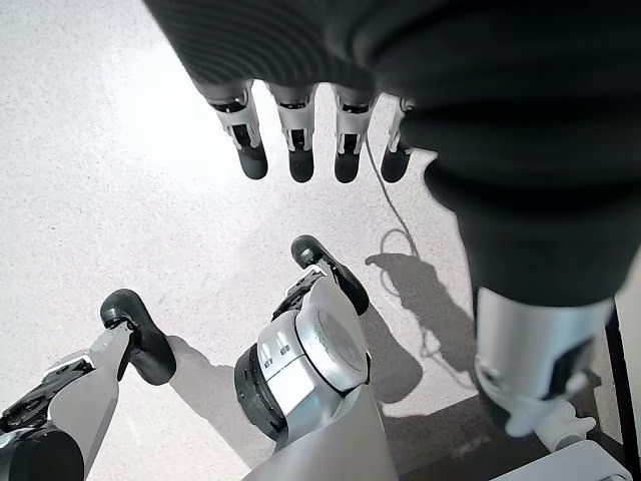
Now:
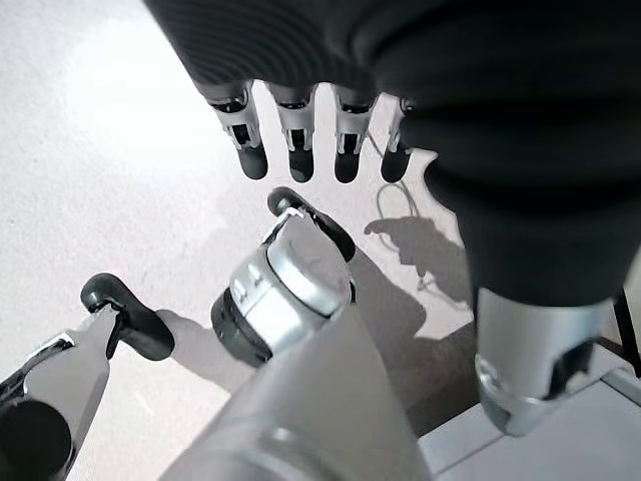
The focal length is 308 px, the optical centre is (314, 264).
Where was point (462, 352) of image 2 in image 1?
[459, 427]
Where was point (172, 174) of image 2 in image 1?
[210, 210]
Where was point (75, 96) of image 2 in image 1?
[138, 129]
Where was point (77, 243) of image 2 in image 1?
[108, 257]
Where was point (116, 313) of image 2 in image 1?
[130, 332]
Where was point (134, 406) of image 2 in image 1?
[122, 426]
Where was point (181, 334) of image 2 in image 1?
[184, 361]
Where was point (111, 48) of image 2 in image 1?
[180, 95]
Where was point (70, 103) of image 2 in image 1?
[132, 134]
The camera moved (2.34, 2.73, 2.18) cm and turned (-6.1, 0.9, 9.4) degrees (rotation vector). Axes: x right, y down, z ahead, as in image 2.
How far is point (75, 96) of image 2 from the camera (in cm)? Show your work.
In image 1: (138, 129)
Lens distortion: too large to triangulate
Estimated depth ≈ 51.5 cm
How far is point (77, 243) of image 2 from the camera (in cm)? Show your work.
In image 1: (108, 257)
Lens distortion: too large to triangulate
Estimated depth ≈ 56.2 cm
